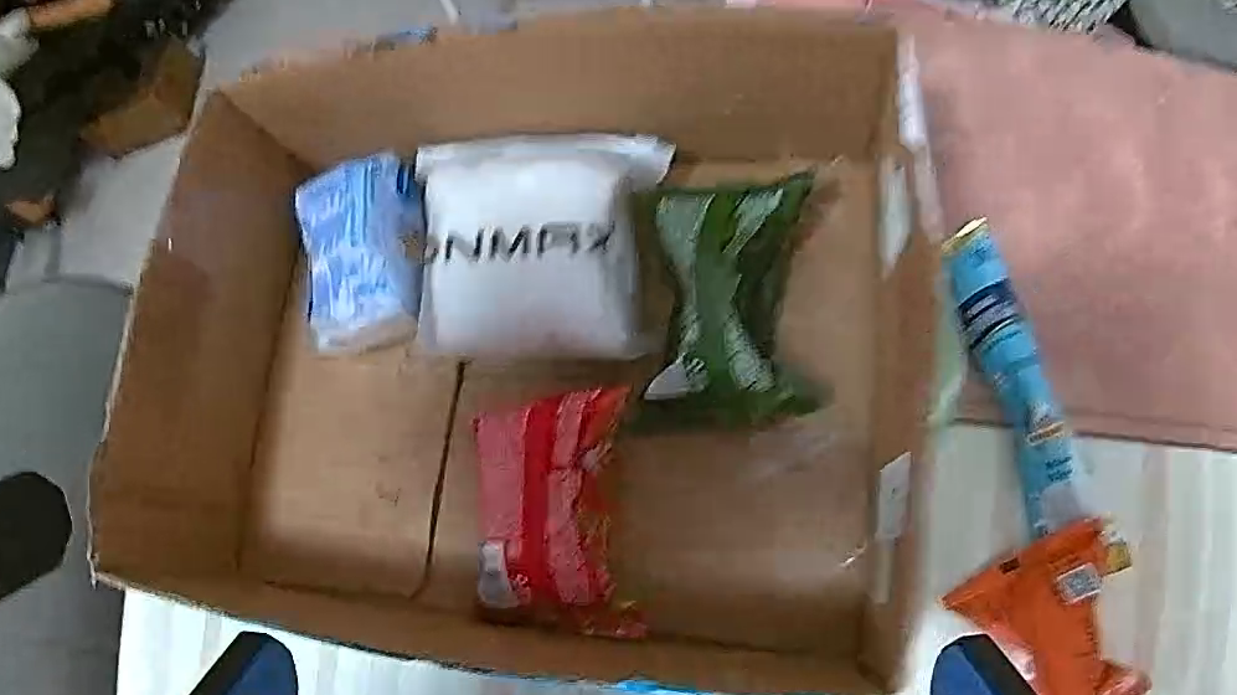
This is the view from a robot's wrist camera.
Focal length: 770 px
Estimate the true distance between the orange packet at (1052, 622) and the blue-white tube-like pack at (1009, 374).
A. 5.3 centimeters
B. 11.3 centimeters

B

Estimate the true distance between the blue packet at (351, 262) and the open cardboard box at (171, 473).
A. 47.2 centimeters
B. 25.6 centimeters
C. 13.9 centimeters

C

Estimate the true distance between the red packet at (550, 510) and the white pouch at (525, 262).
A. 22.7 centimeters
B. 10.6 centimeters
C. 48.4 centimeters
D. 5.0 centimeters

B

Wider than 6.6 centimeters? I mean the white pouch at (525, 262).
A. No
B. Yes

B

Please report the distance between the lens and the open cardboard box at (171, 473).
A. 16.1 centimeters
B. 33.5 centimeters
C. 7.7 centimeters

B

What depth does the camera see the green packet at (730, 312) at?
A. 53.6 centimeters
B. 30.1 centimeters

B

